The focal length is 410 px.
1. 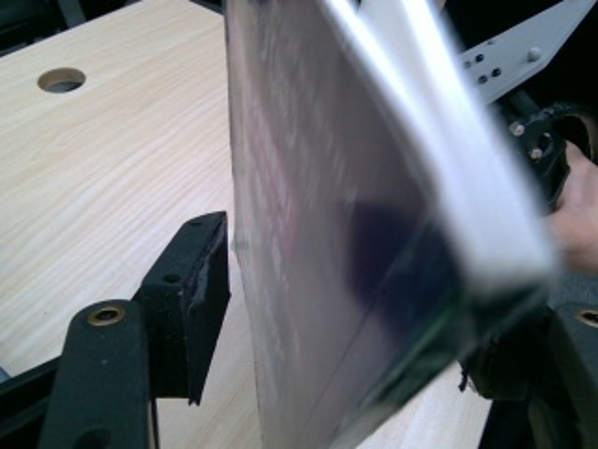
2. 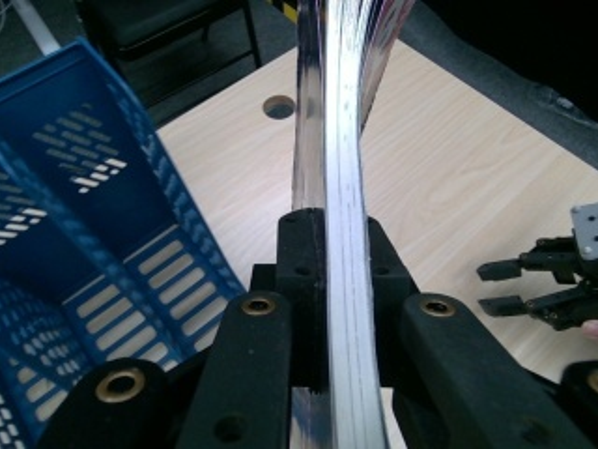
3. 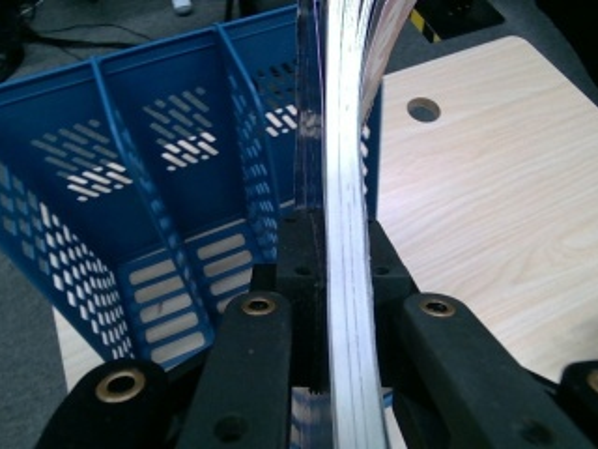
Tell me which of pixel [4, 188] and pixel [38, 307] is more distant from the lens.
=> My answer is pixel [38, 307].
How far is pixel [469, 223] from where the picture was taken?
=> That's 0.520 m.
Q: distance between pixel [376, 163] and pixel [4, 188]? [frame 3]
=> It's about 0.257 m.
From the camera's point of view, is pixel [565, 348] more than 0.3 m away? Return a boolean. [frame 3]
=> True
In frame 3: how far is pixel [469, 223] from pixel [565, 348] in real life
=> They're about 0.173 m apart.
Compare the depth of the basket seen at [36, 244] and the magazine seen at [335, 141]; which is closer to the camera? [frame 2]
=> Pretty sure it's the magazine.
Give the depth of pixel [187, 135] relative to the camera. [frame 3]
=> It's 0.352 m away.
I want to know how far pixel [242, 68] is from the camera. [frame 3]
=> Around 0.249 m.
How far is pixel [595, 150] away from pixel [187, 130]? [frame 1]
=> ~0.347 m
